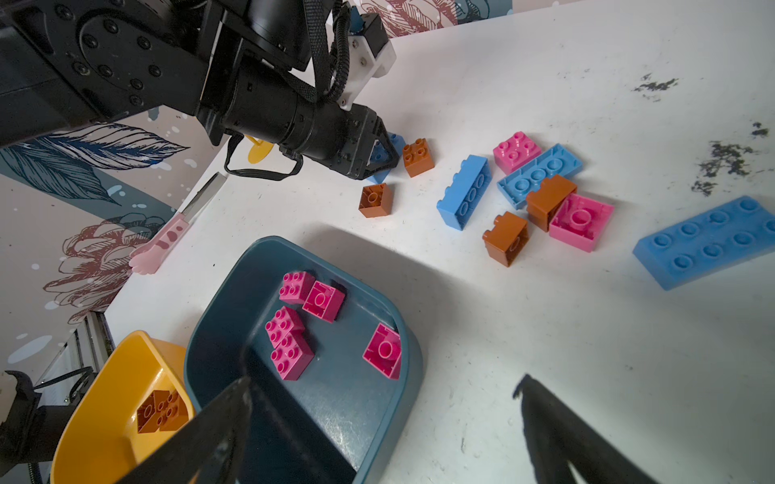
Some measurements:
1. Answer with one object name: which is farther from the gripper's fingertips, the blue lego near 558,162 or the long blue brick near 472,180?
the blue lego
2. Looking from the gripper camera, is the dark teal plastic tray near 327,420 or the brown square four-stud plastic brick near 375,205 the one closer to the fingertips?
the dark teal plastic tray
